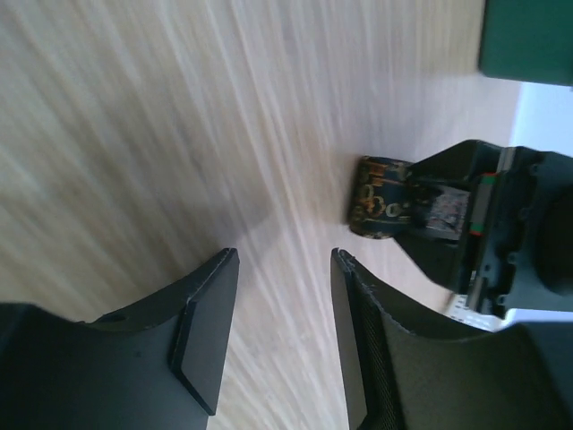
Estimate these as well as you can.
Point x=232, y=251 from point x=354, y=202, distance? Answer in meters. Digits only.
0.102
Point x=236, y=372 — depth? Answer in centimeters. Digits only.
18.0
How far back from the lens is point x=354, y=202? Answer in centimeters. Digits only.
21.5
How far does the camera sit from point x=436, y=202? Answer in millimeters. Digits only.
204
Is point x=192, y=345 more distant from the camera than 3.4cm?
yes
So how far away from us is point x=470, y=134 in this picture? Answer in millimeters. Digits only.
400
